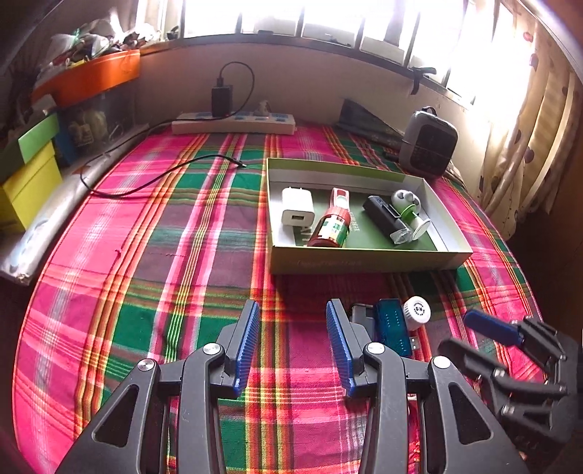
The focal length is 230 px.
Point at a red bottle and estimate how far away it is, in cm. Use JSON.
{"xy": [330, 230], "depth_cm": 19.0}
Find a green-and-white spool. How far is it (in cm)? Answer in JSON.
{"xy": [410, 215], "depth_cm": 24.3}
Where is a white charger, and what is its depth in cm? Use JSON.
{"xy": [297, 212], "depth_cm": 22.0}
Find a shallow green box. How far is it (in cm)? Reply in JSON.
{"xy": [364, 255], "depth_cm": 18.2}
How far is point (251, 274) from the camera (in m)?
0.191
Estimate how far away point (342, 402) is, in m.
0.129
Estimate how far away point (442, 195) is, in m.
0.366
